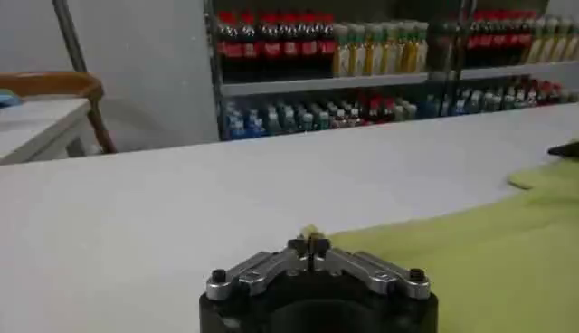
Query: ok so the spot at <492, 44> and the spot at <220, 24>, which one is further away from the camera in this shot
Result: The spot at <492, 44>
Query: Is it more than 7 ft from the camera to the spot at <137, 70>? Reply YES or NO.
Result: NO
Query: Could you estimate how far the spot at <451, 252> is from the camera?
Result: Roughly 0.8 ft
